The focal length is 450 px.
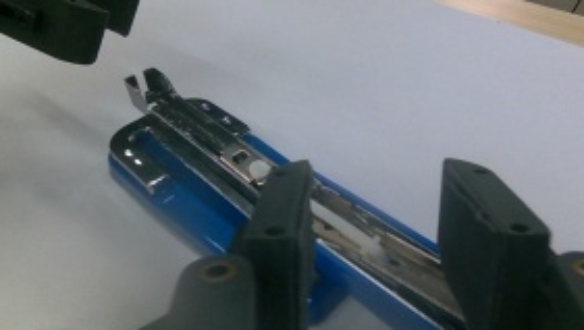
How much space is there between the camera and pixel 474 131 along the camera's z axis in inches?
8.66

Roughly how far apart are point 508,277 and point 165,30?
0.320 meters

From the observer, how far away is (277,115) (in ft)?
0.805

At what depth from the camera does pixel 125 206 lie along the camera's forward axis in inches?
7.99

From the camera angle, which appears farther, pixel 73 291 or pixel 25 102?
pixel 25 102

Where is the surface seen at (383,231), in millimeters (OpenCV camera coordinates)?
(28, 20, 137)

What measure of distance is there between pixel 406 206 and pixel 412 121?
0.061 metres

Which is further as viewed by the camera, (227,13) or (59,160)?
(227,13)

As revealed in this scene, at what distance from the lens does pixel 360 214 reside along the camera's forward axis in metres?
0.143

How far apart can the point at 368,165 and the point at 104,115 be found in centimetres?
14.9

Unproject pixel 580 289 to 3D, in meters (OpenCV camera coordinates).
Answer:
(0.039, 0.017, 0.057)

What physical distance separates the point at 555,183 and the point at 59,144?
0.792 feet

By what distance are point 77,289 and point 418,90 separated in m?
0.192

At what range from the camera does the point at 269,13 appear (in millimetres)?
346

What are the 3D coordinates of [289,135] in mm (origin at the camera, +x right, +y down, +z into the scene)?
(0, -15, 231)

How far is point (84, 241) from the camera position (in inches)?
7.47

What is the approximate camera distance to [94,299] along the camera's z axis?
168 mm

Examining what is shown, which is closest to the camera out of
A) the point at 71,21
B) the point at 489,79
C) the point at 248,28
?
the point at 71,21

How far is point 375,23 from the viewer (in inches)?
12.62

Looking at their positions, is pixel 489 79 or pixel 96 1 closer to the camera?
pixel 96 1

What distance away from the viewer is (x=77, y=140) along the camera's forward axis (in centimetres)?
24.3

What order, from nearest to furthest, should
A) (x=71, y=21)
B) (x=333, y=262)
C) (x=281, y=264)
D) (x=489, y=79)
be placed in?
(x=281, y=264)
(x=333, y=262)
(x=71, y=21)
(x=489, y=79)

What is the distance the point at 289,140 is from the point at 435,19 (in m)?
0.167
